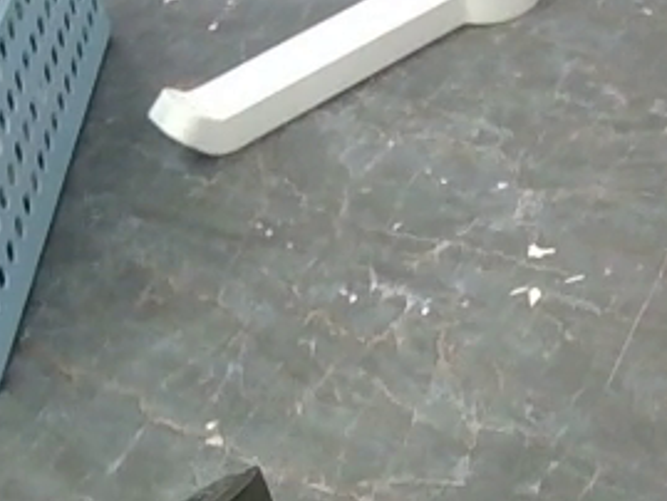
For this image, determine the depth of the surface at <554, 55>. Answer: 52.6 centimetres
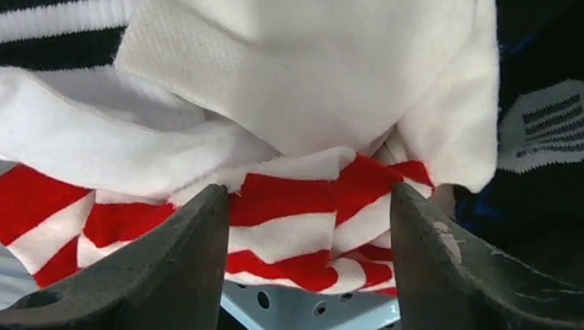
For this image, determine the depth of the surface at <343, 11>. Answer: 13.9 centimetres
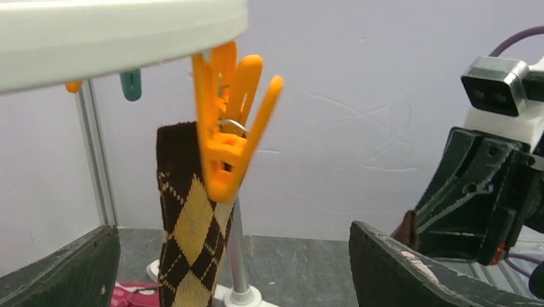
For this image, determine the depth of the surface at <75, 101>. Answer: 77.8 centimetres
